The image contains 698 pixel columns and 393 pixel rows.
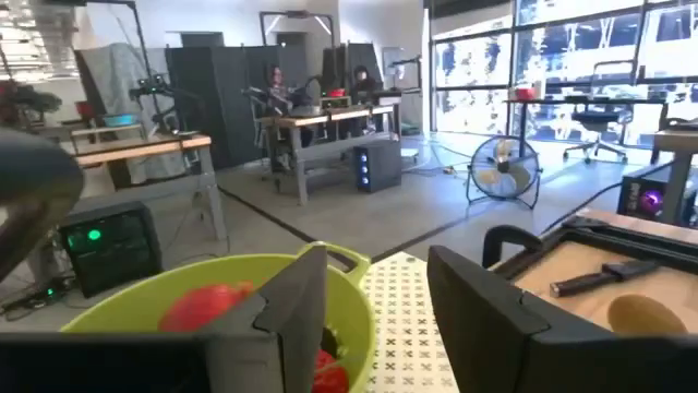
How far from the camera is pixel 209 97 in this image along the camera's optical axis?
454.6 centimetres

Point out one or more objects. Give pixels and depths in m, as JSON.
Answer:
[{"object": "bowl", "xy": [165, 295], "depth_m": 0.188}]

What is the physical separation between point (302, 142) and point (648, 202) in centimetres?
305.2

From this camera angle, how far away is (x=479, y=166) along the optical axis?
133.66 inches

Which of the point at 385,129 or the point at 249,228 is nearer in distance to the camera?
the point at 249,228

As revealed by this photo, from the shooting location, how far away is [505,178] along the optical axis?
10.796ft

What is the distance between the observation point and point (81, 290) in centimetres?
246.6

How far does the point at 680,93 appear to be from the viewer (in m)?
3.472

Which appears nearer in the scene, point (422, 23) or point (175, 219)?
point (175, 219)

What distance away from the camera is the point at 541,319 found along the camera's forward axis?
0.062m

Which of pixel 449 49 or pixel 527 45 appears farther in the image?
pixel 449 49

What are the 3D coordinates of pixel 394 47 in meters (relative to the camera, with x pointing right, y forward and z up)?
(0.619, 5.082, 2.201)

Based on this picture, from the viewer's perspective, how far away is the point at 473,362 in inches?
3.01

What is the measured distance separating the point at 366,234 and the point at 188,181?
1.623m

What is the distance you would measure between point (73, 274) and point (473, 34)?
522.5cm

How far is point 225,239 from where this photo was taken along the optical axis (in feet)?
10.165

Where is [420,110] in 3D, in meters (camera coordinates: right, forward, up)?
(1.044, 5.337, 1.349)

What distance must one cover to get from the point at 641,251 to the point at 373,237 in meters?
2.350
